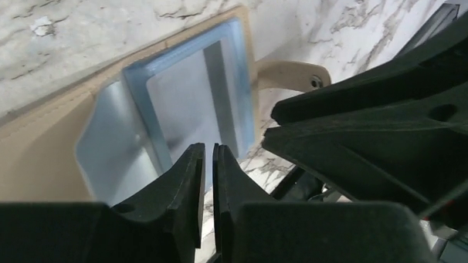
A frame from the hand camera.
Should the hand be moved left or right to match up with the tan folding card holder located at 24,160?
Left, that's it.
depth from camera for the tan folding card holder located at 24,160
Roughly 0.117 metres.
